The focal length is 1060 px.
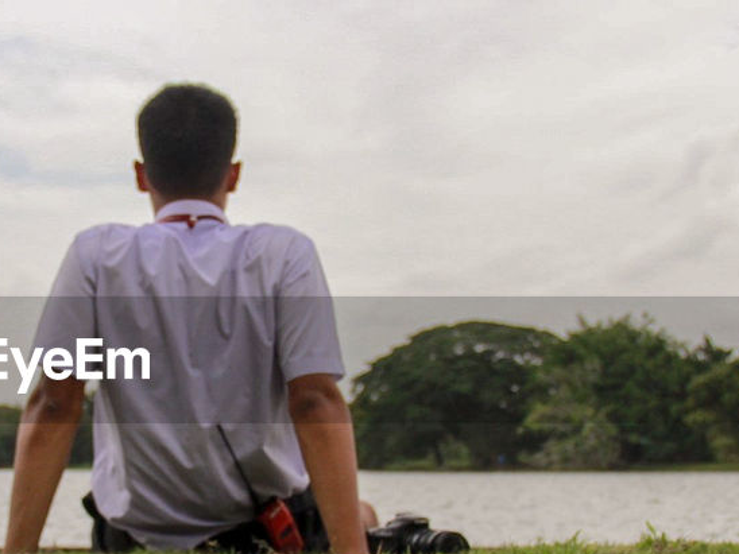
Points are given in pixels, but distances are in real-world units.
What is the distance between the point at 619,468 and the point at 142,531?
34971mm

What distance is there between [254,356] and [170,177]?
2.54ft

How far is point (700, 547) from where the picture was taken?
367cm

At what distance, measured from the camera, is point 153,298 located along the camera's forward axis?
386cm

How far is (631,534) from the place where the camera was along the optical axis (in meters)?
8.62

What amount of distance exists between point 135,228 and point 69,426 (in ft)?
2.56

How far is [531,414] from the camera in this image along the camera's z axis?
131ft

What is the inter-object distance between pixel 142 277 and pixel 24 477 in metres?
0.86

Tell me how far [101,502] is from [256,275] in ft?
3.64

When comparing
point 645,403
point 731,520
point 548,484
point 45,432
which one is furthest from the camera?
point 645,403

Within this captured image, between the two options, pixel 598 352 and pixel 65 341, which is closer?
pixel 65 341

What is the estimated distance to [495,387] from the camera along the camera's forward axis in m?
42.1

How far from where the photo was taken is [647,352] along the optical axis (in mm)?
43778

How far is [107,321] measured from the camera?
3.86 m

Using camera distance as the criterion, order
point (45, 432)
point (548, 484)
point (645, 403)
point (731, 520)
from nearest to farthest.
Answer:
point (45, 432) → point (731, 520) → point (548, 484) → point (645, 403)

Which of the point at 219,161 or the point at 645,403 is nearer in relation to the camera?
the point at 219,161

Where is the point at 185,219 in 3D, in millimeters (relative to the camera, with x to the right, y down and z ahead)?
(-705, -223, 4035)

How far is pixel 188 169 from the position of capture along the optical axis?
4.05 meters

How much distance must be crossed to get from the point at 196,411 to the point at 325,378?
0.51 meters

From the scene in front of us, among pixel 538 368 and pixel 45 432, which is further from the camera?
pixel 538 368

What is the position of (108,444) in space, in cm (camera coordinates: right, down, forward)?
(-101, 65, 400)

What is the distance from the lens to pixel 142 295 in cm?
386

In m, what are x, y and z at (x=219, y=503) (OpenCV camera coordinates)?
(-0.57, 0.86, 3.98)
